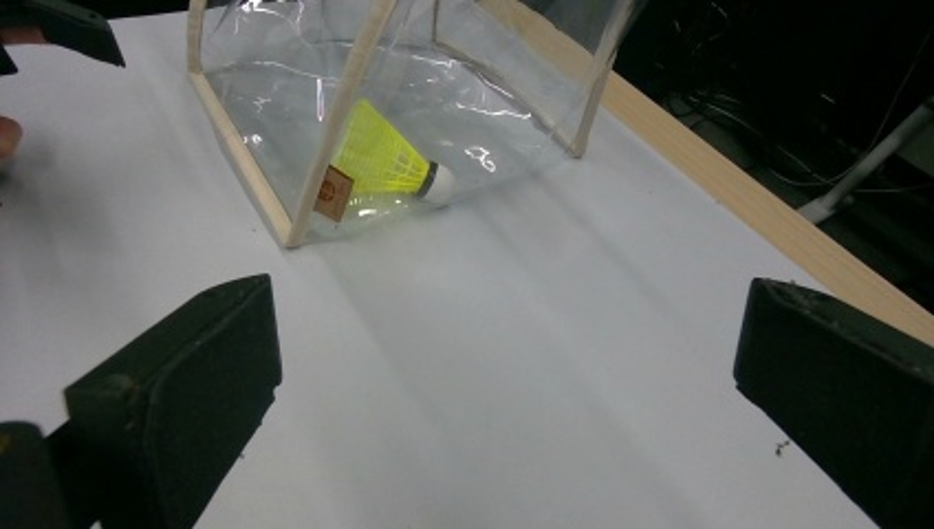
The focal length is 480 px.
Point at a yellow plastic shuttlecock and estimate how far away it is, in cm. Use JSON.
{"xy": [386, 168], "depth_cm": 30.3}
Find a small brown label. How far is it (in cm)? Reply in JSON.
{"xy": [335, 190], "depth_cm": 27.5}
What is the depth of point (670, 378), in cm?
28.0
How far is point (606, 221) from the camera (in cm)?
35.4
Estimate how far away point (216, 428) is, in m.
0.07
